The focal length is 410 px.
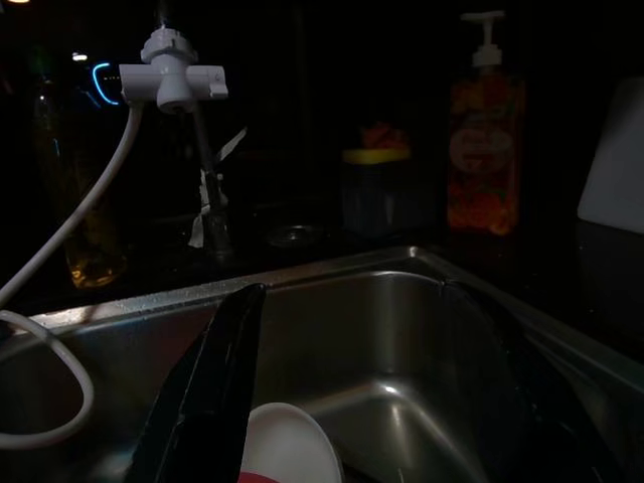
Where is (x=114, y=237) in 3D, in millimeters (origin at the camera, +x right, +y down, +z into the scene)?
(-261, 4, 505)

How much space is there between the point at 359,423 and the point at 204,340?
49.7 cm

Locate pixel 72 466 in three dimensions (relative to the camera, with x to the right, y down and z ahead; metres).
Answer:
(-0.279, 0.259, 0.451)

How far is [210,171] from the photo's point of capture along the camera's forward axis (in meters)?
0.51

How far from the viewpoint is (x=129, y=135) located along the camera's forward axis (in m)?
0.39

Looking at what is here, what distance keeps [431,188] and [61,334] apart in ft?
1.63

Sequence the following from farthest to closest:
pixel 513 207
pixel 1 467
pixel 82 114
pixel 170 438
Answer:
pixel 513 207
pixel 82 114
pixel 1 467
pixel 170 438

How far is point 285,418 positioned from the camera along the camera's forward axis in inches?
16.67

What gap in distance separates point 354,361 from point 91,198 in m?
0.37

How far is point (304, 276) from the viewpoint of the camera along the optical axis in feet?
1.72

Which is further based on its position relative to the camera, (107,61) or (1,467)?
(107,61)

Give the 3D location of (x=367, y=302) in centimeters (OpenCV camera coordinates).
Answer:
(5.9, 8.9, 53.7)

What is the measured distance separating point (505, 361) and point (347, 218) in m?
0.53

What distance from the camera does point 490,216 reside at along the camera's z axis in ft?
1.74

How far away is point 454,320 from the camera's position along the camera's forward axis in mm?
101

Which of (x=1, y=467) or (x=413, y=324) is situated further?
(x=413, y=324)

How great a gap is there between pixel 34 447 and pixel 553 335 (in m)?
0.44

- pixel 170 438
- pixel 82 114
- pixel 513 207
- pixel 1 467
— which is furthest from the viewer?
pixel 513 207

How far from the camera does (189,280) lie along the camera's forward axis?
0.51 meters

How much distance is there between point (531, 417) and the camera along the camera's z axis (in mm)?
67

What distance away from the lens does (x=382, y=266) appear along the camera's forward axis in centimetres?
54.5

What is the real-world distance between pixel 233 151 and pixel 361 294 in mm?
256

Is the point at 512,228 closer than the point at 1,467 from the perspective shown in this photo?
No
